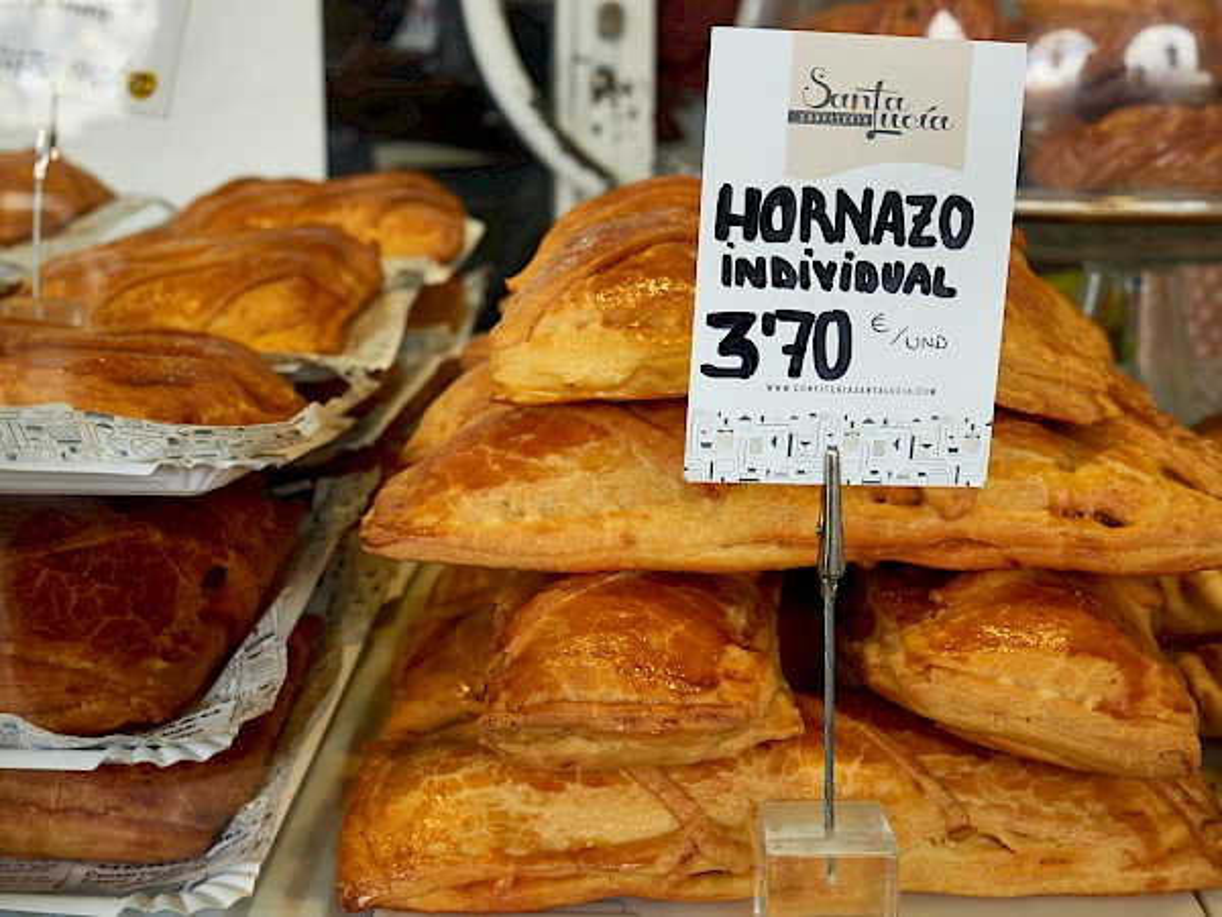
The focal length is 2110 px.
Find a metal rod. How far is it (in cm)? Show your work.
Pixel: (827, 585)
Endpoints: (827, 875), (831, 447)
Size in the image = √((831 − 827)² + (875 − 447)²) = 428 px
Real size ≈ 9.9 cm
Distance = focal length × real size / size in the image = 2110 × 9.9 / 428 = 48.8 cm
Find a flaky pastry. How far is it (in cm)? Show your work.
Pixel: (225, 284)
Endpoints: (25, 288), (379, 284)
Size in the image = √((379 − 25)² + (288 − 284)²) = 354 px
Real size ≈ 11.8 cm
Distance = focal length × real size / size in the image = 2110 × 11.8 / 354 = 70.3 cm
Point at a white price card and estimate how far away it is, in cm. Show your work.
Pixel: (852, 257)
Endpoints: (819, 481), (876, 37)
Size in the image = √((876 − 819)² + (481 − 37)²) = 448 px
Real size ≈ 10.0 cm
Distance = focal length × real size / size in the image = 2110 × 10.0 / 448 = 47.1 cm
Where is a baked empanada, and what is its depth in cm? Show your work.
Pixel: (1025, 665)
Endpoints: (846, 608), (1196, 718)
Size in the image = √((1196 − 846)² + (718 − 608)²) = 367 px
Real size ≈ 8.8 cm
Distance = focal length × real size / size in the image = 2110 × 8.8 / 367 = 50.6 cm
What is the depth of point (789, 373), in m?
0.47
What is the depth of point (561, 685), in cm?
49.7
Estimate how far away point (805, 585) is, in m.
0.60
